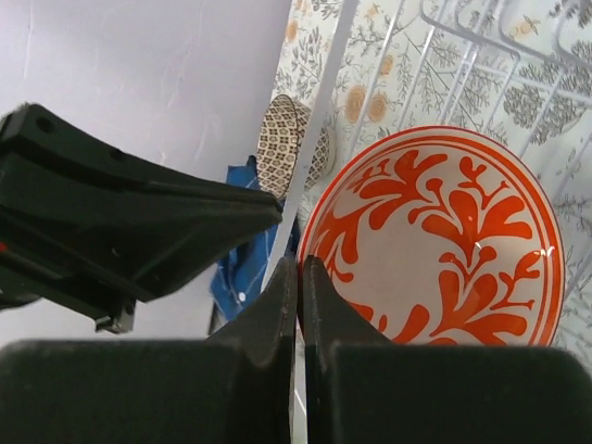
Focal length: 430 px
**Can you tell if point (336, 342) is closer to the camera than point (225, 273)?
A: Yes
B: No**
A: Yes

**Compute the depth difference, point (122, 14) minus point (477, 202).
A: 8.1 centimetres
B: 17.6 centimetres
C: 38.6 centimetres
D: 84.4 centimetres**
C: 38.6 centimetres

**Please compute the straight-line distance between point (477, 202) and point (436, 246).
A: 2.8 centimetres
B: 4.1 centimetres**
A: 2.8 centimetres

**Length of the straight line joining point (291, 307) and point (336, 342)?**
2.2 centimetres

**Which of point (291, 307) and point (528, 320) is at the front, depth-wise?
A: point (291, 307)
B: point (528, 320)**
A: point (291, 307)

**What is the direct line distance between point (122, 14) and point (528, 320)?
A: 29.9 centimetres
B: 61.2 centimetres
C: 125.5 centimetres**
B: 61.2 centimetres

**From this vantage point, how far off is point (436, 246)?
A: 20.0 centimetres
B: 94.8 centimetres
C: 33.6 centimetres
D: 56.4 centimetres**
A: 20.0 centimetres

